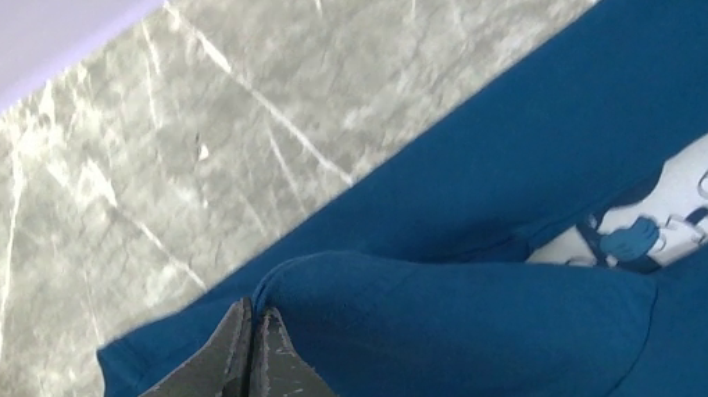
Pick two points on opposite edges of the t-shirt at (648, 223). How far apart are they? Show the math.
Physical span ~ 4.3 cm
Edge pixels: (626, 191), (674, 261)
Apparent span = sqrt((674 - 626)**2 + (261 - 191)**2) = 85 px
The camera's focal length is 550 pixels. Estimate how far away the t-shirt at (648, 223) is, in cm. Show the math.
Distance from the camera = focal length * physical span / apparent span = 550 * 4.3 / 85 = 27.8 cm
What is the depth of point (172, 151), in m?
0.311
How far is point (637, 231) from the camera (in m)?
0.284
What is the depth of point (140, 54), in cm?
32.2
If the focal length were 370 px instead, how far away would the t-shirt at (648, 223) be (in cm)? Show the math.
Distance from the camera = focal length * physical span / apparent span = 370 * 4.3 / 85 = 18.7 cm
